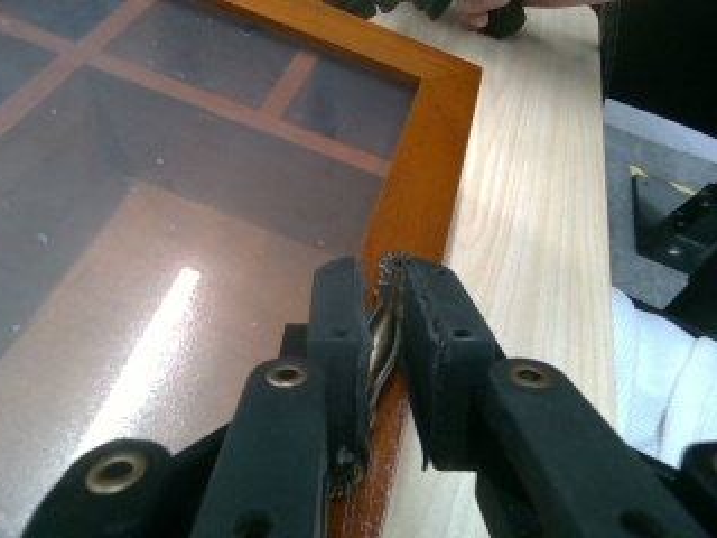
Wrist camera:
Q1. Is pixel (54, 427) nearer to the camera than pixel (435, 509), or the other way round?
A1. Pixel (54, 427)

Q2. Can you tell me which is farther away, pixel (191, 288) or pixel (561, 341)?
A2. Pixel (561, 341)

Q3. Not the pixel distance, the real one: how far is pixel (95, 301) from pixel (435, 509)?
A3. Roughly 128 mm

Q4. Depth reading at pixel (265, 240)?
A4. Roughly 179 mm

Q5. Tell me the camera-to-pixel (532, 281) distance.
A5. Roughly 225 mm

